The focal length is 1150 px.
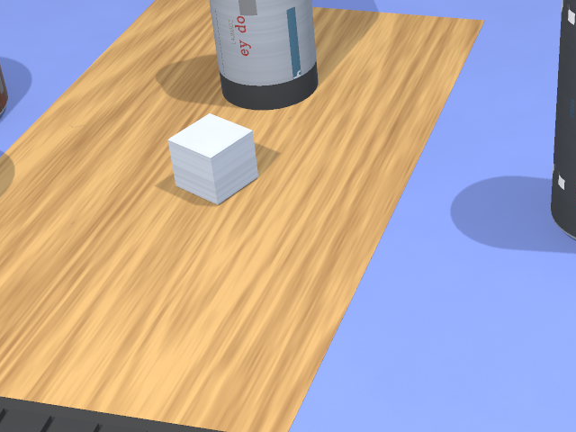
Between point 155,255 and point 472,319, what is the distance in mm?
147

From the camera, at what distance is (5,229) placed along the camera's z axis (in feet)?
1.783

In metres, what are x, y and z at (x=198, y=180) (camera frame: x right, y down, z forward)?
(-0.042, -0.017, 0.543)

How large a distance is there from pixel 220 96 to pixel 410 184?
13.7 cm

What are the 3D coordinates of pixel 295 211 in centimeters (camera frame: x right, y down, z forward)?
(0.4, -0.2, 53.4)

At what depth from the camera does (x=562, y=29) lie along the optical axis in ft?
1.487

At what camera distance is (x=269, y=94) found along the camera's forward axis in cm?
60.7

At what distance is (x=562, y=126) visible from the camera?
47.3 cm

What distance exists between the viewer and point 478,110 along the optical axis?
59.4 cm

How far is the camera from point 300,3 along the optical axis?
0.588m

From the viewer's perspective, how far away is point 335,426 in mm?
422

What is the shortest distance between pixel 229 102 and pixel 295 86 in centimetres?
3.8

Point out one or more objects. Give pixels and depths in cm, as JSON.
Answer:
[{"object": "block", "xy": [213, 158], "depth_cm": 52.9}]

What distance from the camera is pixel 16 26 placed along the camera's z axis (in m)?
0.726

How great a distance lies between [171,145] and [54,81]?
5.83 inches
